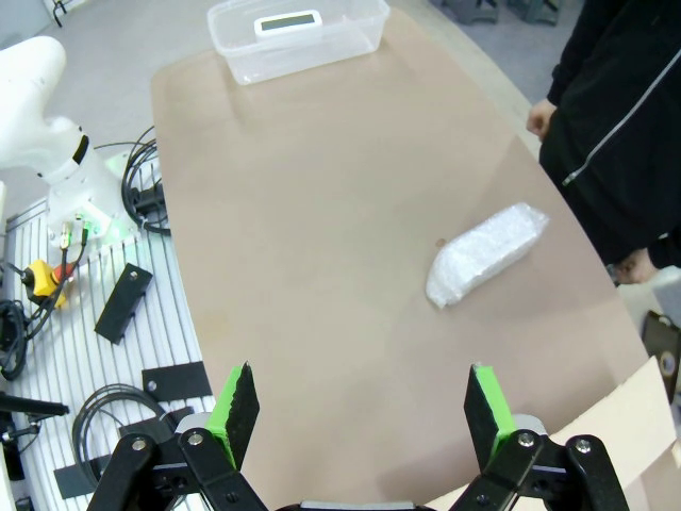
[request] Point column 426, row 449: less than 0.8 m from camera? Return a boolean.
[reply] True
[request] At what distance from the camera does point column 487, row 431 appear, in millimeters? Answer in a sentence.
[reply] The z-distance from the camera to point column 487, row 431 is 112 mm.
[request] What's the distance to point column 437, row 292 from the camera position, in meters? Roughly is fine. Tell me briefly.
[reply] Point column 437, row 292 is at a depth of 0.47 m.
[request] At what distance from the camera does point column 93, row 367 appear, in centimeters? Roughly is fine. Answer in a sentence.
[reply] From the viewpoint of this photo, point column 93, row 367 is 60 cm away.
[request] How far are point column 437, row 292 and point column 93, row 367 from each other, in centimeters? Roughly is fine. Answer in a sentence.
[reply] Taking depth into account, point column 437, row 292 and point column 93, row 367 are 62 cm apart.
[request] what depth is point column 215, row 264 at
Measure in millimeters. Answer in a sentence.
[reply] Point column 215, row 264 has a depth from the camera of 521 mm.
